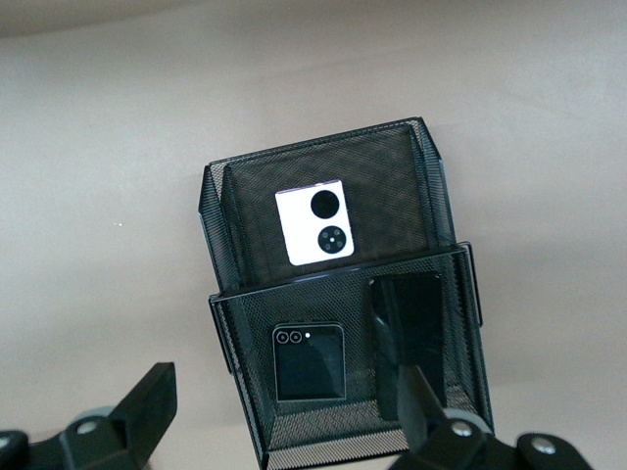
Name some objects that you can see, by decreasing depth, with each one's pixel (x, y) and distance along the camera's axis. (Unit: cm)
1. black mesh basket: [392, 173]; 48.8 cm
2. black mesh basket: [298, 435]; 43.4 cm
3. white flip phone: [314, 222]; 41.8 cm
4. black smartphone: [310, 357]; 38.9 cm
5. black smartphone: [408, 309]; 37.5 cm

